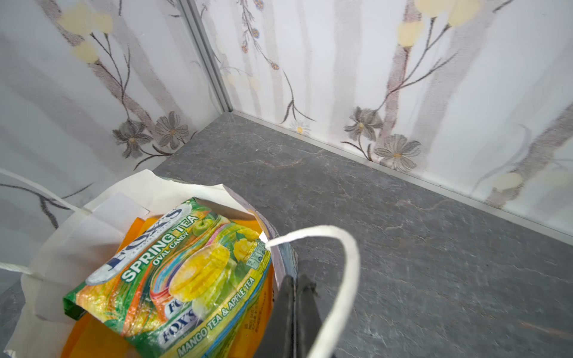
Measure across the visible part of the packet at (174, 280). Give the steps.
Real size ≈ 12.0 cm
Edges: (120, 250), (242, 318)
Size in pixels = √((242 − 120)² + (318 − 250)²) = 140 px
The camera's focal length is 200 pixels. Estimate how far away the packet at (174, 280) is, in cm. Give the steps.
Depth = focal length × real size ÷ size in pixels = 200 × 12.0 ÷ 140 = 17.1 cm
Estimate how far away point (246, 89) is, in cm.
65.8
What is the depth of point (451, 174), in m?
0.459
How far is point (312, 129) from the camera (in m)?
0.610
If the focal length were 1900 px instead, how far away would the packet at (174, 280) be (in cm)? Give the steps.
Depth = focal length × real size ÷ size in pixels = 1900 × 12.0 ÷ 140 = 162.9 cm
